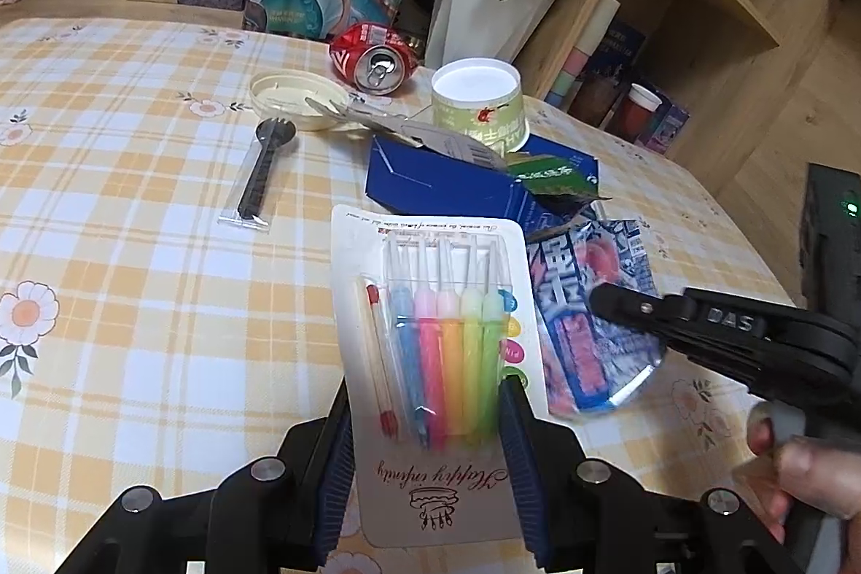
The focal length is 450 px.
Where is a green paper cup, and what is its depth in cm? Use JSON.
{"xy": [477, 106], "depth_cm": 31.6}
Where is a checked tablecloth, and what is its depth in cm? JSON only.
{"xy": [89, 239], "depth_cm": 19.6}
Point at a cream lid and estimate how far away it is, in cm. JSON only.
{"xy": [298, 96], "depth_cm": 37.3}
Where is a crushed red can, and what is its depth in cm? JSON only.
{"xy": [368, 60], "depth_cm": 40.8}
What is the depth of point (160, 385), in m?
0.166
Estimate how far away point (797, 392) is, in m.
0.133
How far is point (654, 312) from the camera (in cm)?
20.2
